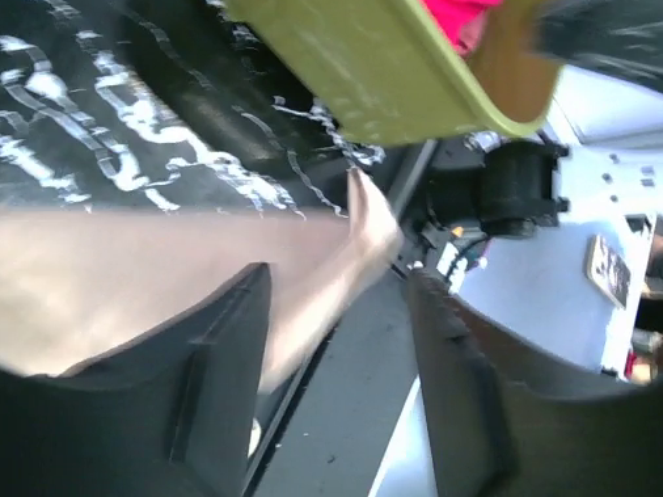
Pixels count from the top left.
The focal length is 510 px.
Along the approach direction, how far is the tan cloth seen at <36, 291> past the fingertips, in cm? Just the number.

7.1

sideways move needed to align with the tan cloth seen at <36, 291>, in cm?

left 17.8

